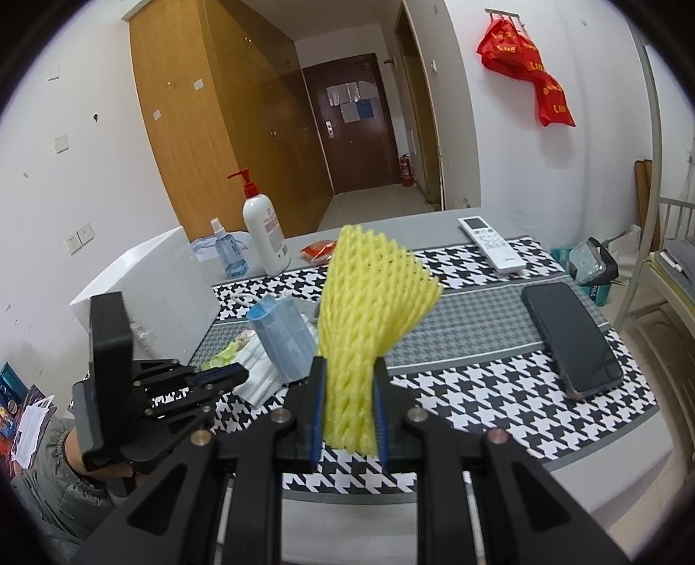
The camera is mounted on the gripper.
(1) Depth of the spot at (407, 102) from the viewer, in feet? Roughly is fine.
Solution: 8 ft.
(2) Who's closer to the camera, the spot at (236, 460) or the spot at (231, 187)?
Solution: The spot at (236, 460).
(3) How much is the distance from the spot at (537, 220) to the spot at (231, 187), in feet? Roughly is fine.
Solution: 6 ft.
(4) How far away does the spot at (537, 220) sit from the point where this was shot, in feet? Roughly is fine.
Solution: 4 ft.
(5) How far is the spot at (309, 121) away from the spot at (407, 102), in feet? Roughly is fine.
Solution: 4 ft.
